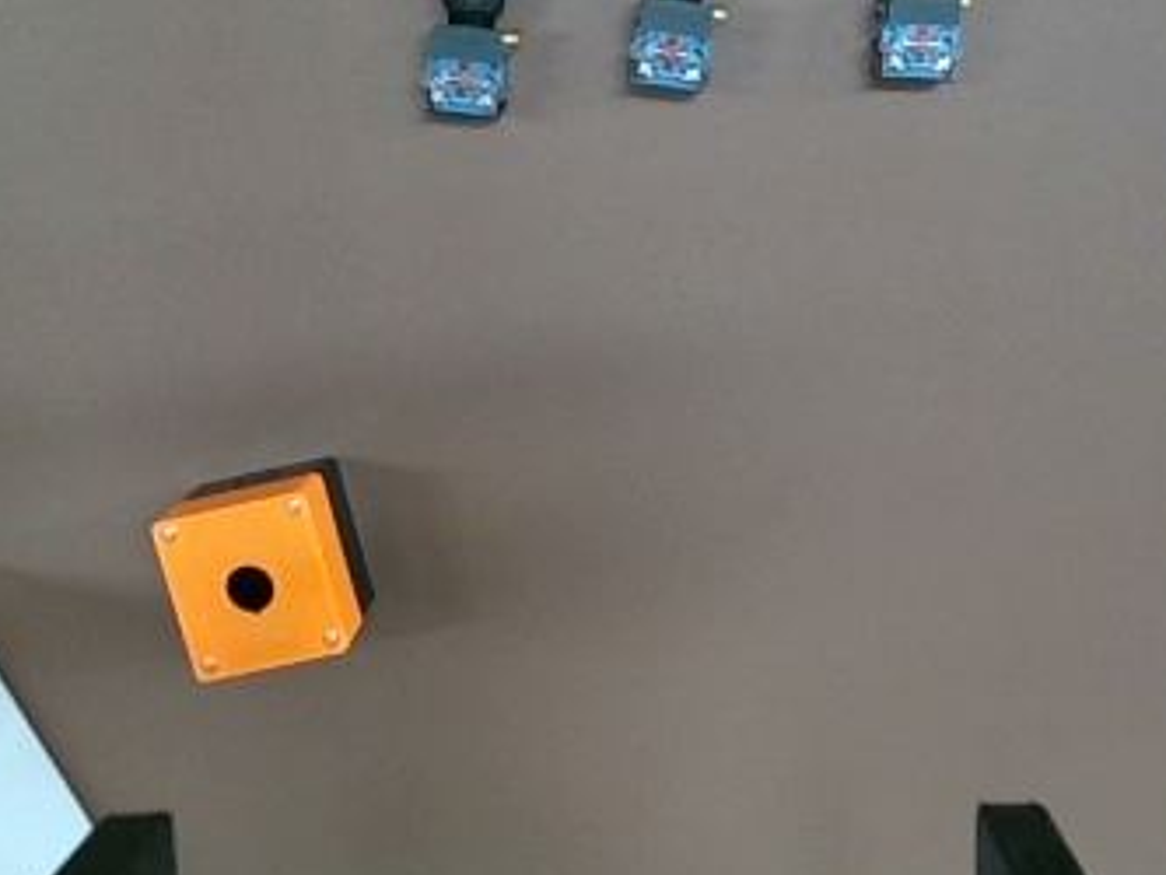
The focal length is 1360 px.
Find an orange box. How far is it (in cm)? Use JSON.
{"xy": [264, 568], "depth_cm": 60.3}
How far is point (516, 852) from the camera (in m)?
0.696
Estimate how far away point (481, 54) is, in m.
0.601
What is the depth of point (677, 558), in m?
0.669
